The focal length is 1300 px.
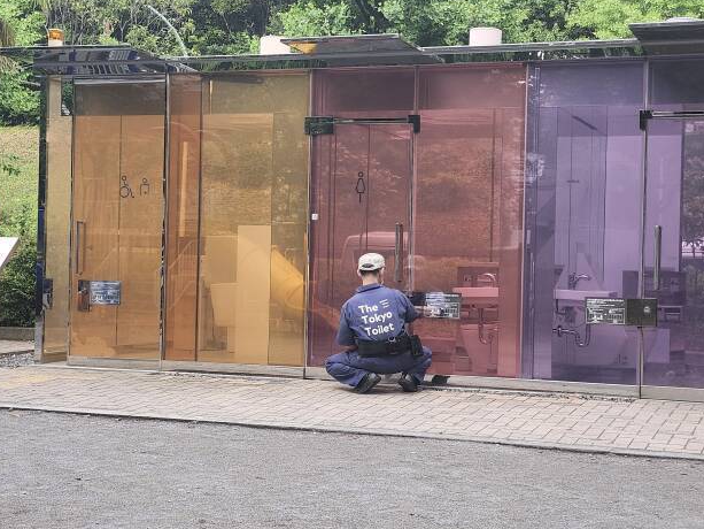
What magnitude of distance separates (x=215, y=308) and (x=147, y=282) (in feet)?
2.95

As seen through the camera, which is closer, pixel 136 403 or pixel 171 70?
pixel 136 403

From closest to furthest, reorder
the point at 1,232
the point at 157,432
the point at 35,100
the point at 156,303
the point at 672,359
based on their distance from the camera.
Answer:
the point at 157,432 < the point at 672,359 < the point at 156,303 < the point at 1,232 < the point at 35,100

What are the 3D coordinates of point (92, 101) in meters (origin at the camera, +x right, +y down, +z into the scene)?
(-3.06, -1.92, 15.37)

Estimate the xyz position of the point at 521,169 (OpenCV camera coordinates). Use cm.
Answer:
(175, -98, 1335)

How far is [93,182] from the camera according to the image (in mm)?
15290

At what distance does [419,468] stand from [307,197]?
6.14 metres

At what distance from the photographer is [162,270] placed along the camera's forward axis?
1483cm

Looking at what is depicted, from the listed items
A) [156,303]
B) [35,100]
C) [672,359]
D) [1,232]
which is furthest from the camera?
[35,100]

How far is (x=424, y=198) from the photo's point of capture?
13.8m

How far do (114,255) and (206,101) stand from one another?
6.85 feet

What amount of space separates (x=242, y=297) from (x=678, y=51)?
5392 millimetres

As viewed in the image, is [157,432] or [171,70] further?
[171,70]

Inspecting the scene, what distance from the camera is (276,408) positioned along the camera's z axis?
1157cm

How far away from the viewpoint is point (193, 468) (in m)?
8.51

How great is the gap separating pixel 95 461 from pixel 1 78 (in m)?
27.2

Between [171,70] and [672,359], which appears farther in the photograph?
[171,70]

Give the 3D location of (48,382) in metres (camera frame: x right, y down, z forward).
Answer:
(-3.15, 1.22, 13.56)

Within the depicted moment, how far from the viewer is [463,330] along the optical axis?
13547 mm

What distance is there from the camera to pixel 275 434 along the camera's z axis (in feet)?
33.4

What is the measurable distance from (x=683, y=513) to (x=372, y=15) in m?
30.9

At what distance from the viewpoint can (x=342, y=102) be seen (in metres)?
14.2

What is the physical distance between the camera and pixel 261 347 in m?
14.4
